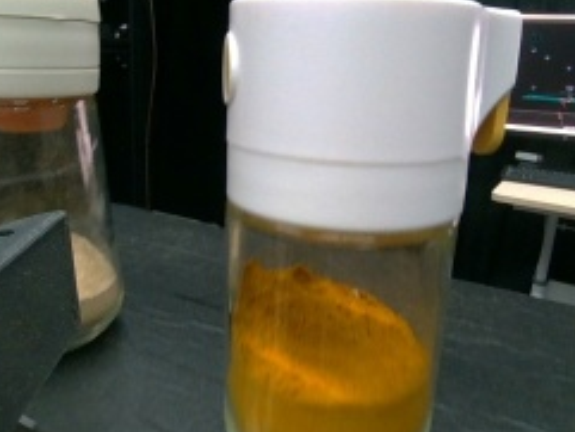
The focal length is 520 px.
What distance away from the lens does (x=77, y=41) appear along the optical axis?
0.166m

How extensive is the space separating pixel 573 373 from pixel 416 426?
10.3 centimetres

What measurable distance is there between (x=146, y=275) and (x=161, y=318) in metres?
0.046

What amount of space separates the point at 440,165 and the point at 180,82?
125.0 cm

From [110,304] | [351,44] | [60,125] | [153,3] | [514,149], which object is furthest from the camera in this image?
[514,149]

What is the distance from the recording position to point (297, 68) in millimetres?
98

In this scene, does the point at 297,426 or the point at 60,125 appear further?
the point at 60,125

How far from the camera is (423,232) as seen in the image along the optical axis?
110 millimetres

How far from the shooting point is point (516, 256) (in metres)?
1.636

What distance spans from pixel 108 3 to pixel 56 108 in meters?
1.110

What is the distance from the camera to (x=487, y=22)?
0.108 meters

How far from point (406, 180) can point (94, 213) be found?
0.405 ft

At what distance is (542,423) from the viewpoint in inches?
6.80

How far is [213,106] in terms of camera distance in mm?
1370

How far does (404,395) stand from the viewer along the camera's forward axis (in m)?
0.124

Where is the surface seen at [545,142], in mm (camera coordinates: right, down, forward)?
(814, -236, 1640)

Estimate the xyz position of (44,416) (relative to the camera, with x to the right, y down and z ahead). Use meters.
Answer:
(-0.077, 0.064, 0.166)

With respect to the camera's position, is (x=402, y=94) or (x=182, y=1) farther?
(x=182, y=1)

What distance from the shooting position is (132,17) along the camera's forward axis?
3.741ft

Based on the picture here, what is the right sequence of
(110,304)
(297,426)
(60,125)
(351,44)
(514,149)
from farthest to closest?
1. (514,149)
2. (110,304)
3. (60,125)
4. (297,426)
5. (351,44)

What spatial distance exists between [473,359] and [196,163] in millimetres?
1246

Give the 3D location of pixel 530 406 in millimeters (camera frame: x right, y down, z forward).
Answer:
(83, 65, 181)

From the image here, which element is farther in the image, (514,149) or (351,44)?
(514,149)
